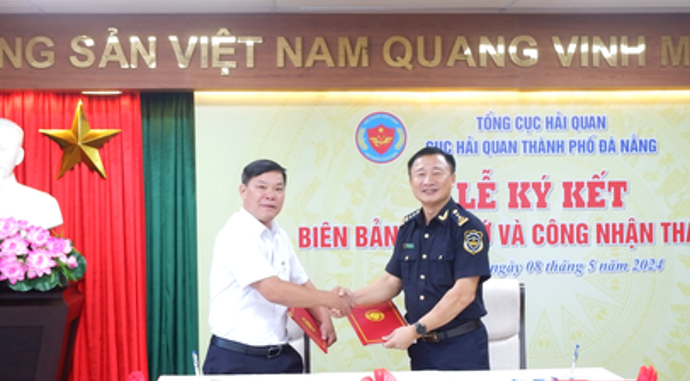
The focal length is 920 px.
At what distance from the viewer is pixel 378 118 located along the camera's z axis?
18.7 feet

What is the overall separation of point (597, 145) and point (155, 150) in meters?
2.74

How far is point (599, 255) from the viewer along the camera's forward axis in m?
5.70

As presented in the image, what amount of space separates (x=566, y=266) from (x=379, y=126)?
4.74 ft

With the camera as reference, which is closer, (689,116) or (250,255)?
(250,255)

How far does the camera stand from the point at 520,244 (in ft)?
18.7

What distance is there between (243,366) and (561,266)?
8.57ft

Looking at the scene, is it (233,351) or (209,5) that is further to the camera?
(209,5)

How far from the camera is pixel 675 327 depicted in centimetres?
571

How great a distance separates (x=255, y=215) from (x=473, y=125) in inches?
88.4

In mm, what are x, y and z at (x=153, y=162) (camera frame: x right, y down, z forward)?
(-1183, -172, 5696)

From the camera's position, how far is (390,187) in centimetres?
569

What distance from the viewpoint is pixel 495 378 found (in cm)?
327

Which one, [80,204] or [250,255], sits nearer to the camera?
[250,255]

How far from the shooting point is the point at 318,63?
5495 mm

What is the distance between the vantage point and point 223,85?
5.47 metres

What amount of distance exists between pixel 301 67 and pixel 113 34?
1119 millimetres

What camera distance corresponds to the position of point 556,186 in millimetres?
5722

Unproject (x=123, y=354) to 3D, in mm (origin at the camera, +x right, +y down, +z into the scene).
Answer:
(-1349, 997, 5545)

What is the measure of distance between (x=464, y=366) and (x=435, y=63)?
2176 millimetres

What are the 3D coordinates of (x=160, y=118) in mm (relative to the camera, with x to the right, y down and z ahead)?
(-1143, -446, 5721)
